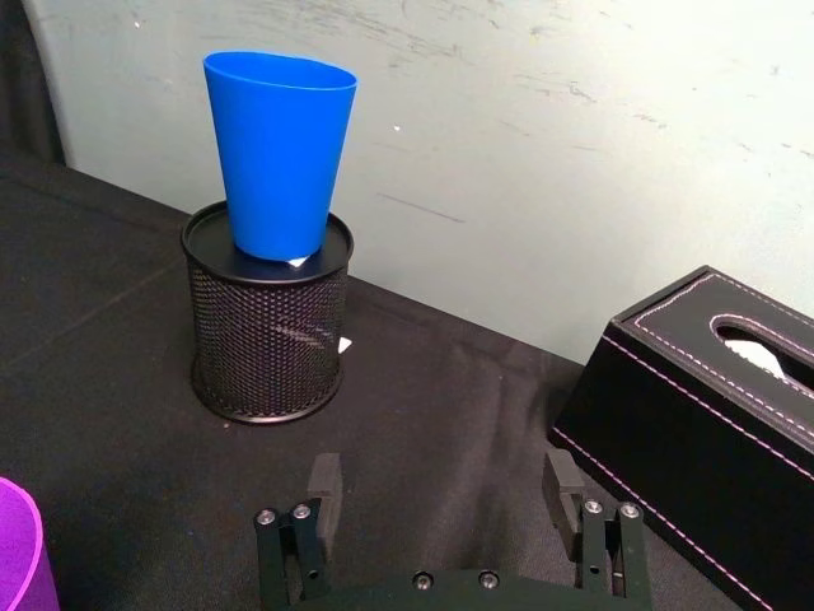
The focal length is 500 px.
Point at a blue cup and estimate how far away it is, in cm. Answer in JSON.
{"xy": [281, 108], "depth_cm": 18.8}
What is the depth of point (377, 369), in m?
0.326
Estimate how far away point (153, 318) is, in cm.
32.6
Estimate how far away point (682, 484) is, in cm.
24.3
